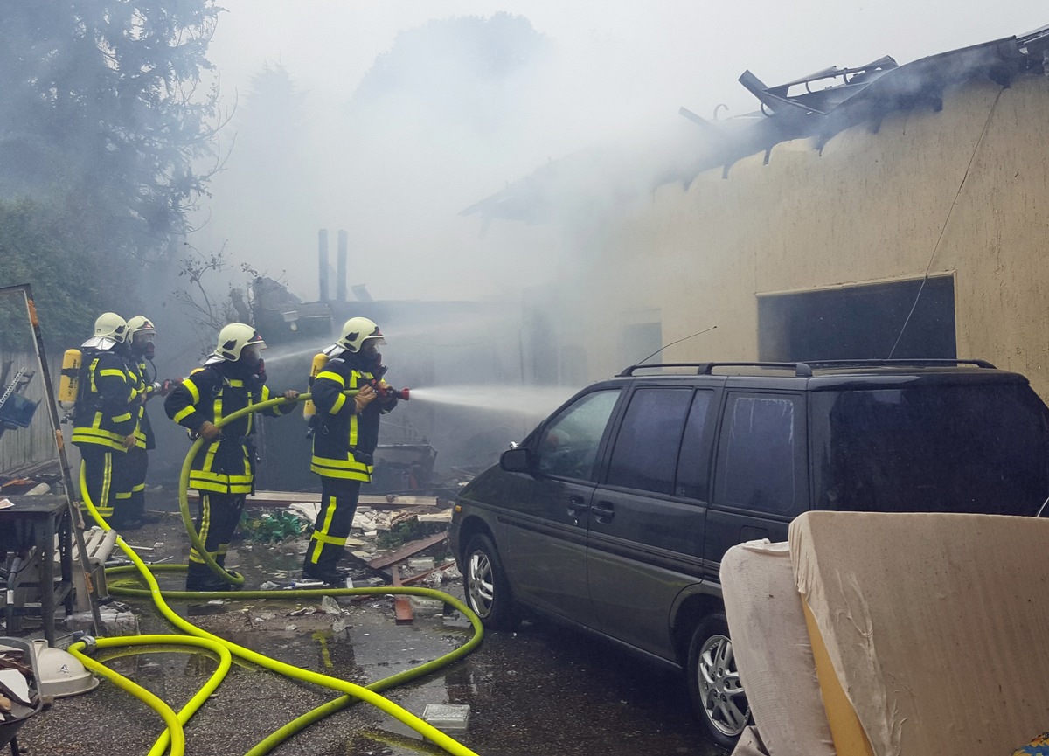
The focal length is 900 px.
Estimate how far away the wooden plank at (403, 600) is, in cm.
594.5
